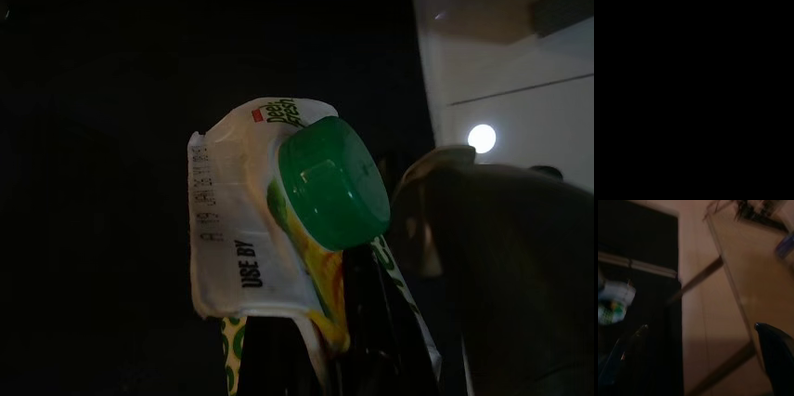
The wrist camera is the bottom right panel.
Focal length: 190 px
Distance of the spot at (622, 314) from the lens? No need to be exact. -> Estimated at 89 cm.
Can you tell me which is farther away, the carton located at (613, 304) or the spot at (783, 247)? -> Probably the carton located at (613, 304).
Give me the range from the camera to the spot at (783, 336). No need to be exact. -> It's about 9 cm away.
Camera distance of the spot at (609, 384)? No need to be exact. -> It's 6 cm away.
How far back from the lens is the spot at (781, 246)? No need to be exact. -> Depth: 71 cm.
